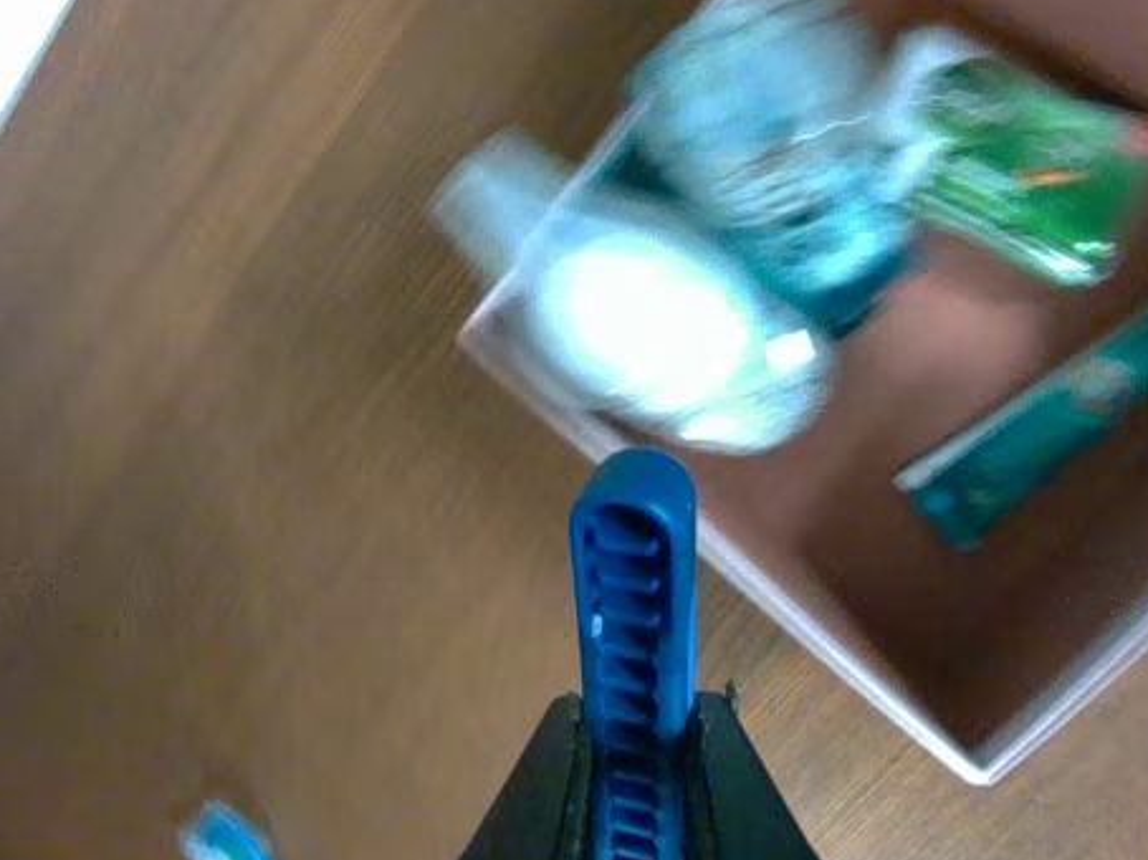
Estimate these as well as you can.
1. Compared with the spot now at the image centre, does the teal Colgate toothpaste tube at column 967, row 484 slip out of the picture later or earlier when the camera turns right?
Later.
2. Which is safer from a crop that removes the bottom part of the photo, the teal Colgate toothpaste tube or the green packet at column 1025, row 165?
The green packet.
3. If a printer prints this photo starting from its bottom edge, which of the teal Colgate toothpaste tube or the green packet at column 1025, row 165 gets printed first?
The teal Colgate toothpaste tube.
